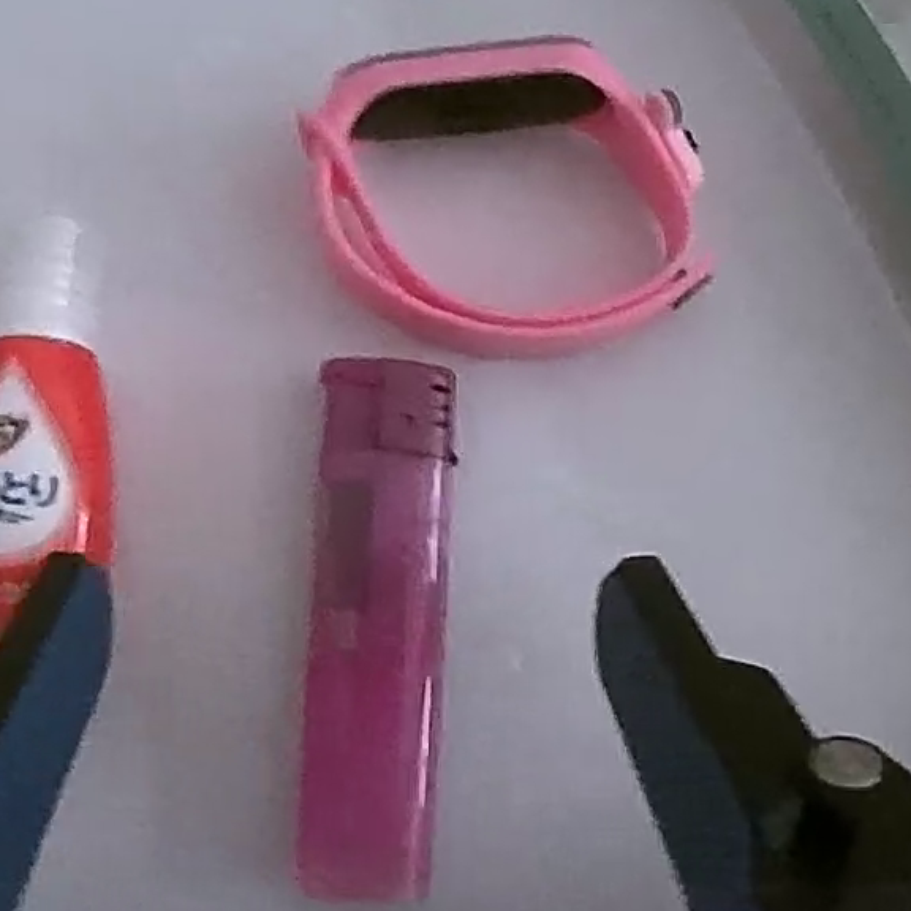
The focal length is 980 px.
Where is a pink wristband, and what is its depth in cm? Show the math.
Location: (549, 81)
Endpoints: (318, 220), (700, 180)
Size in the image = sqrt((700 - 318)^2 + (220 - 180)^2) = 384 px
Actual size ≈ 6.0 cm
Depth = focal length * actual size / size in the image = 980 * 6.0 / 384 = 15.3 cm
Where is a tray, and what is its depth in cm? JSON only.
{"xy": [84, 2], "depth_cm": 18.3}
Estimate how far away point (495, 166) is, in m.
0.163
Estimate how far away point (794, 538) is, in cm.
13.9
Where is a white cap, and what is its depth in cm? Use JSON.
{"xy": [40, 288], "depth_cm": 14.3}
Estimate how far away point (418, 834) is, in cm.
12.1
